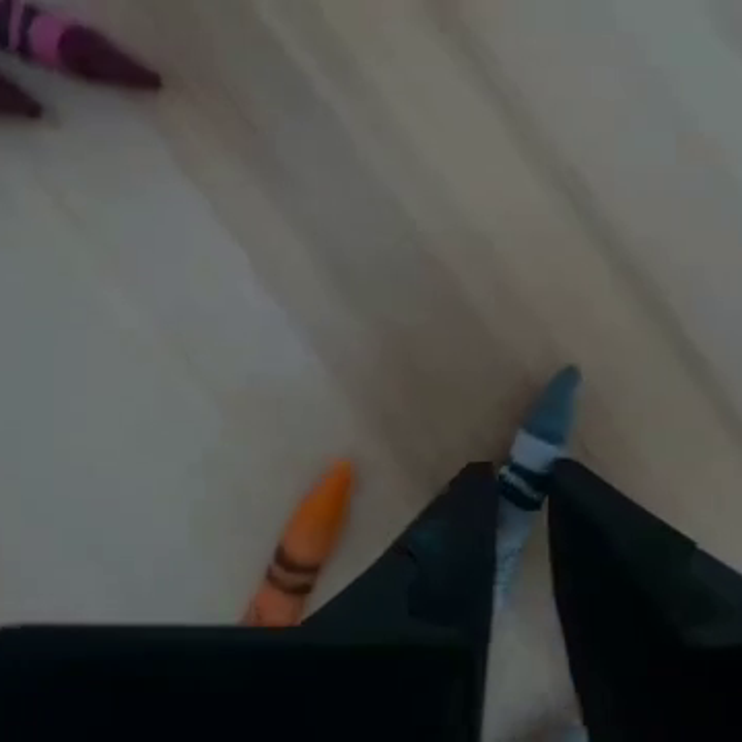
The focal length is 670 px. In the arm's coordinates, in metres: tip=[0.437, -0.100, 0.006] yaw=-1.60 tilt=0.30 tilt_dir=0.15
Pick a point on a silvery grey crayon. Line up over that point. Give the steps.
Silvery grey crayon: pixel (536, 437)
Spot straight below the gripper: (520, 476)
Error right in the image ≈ 0.002 m
Error up in the image ≈ 0.007 m
Image right, in the arm's axes = (cos(yaw), sin(yaw)) = (cos(-1.60), sin(-1.60)) = (-0.029, -1.000)
Image up, in the arm's axes = (-sin(yaw), cos(yaw)) = (1.000, -0.029)
Move = error right · image right + error up · image up = 0.002 · (-0.029, -1.000) + 0.007 · (1.000, -0.029) = (0.007, -0.002) m
New position = tip + move = (0.437, -0.100) + (0.007, -0.002) = (0.444, -0.102) m
Length of the move = √(0.007² + (-0.002)²) = 0.007 m
Already lined up (within 0.02 m)? 0.007 < 0.02, so yes
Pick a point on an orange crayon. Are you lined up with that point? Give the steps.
Orange crayon: pixel (301, 545)
Spot straight below the gripper: (520, 476)
Error right in the image ≈ -0.038 m
Error up in the image ≈ -0.012 m
Image right, in the arm's axes = (cos(yaw), sin(yaw)) = (cos(-1.60), sin(-1.60)) = (-0.029, -1.000)
Image up, in the arm's axes = (-sin(yaw), cos(yaw)) = (1.000, -0.029)
Move = error right · image right + error up · image up = -0.038 · (-0.029, -1.000) + (-0.012) · (1.000, -0.029) = (-0.011, 0.038) m
New position = tip + move = (0.437, -0.100) + (-0.011, 0.038) = (0.426, -0.062) m
Length of the move = √((-0.011)² + 0.038²) = 0.040 m
Lined up (within 0.02 m)? 0.040 ≥ 0.02, so no
